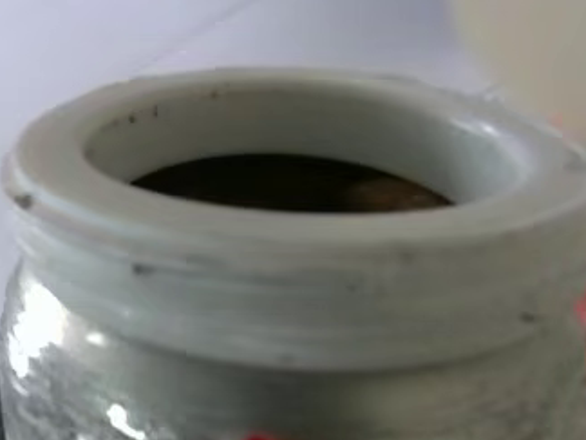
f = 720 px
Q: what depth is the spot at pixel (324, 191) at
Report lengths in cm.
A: I'd say 7.4 centimeters.
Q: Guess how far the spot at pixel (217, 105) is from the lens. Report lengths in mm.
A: Maybe 69 millimeters.
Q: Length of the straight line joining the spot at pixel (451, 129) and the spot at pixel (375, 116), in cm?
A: Just about 0.7 centimeters.
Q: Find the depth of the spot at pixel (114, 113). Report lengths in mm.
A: Its depth is about 65 millimeters.
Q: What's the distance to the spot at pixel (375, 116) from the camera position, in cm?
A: Estimated at 7.2 centimeters.
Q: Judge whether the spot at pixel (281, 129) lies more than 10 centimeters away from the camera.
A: no
